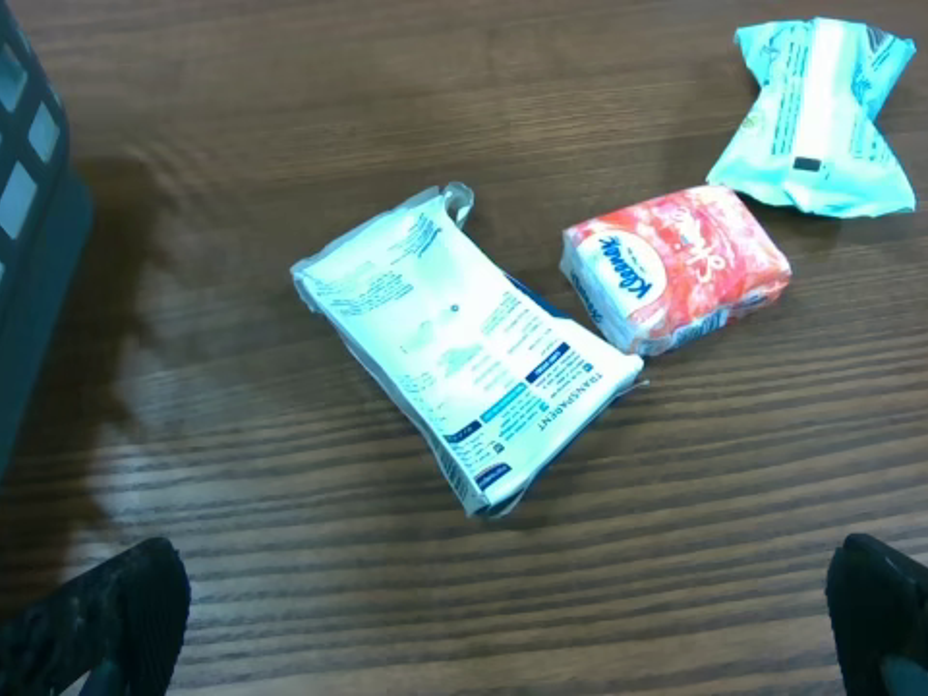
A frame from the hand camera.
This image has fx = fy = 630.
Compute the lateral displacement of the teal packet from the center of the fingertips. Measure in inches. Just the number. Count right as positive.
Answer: +5.0
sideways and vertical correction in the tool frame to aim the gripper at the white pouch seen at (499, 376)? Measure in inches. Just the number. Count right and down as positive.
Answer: [-0.2, +1.2]
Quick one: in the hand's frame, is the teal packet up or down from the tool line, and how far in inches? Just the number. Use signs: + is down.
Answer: -1.1
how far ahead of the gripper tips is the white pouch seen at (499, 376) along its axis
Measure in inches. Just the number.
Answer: 4.6
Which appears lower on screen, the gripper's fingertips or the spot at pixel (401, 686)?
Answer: the spot at pixel (401, 686)
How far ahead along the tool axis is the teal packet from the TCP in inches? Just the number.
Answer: 8.1
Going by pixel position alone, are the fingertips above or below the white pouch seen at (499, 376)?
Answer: below
